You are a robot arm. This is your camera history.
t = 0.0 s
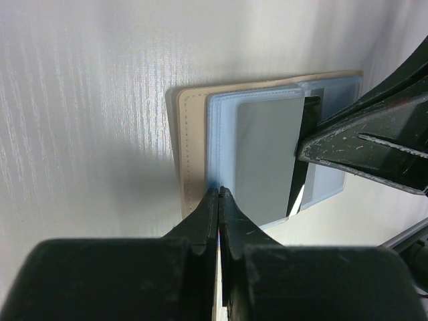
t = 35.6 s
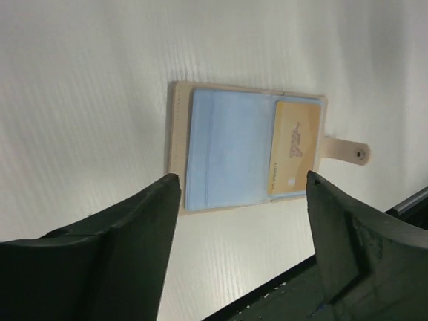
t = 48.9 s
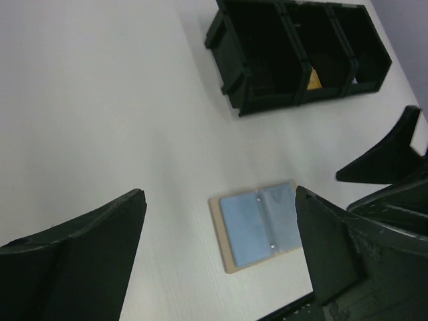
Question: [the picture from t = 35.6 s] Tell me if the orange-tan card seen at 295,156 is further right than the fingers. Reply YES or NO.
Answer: YES.

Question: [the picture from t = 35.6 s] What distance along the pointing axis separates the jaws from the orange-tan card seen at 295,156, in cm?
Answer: 8.8 cm along the approach axis.

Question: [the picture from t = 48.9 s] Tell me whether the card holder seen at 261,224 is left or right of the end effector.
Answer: Right.

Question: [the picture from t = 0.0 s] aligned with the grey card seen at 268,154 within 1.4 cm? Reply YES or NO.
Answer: NO.

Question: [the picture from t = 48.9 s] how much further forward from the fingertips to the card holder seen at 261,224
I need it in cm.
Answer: Close to 9.6 cm.

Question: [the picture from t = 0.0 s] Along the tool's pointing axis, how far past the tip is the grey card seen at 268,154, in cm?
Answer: Roughly 2.2 cm ahead of the tips.

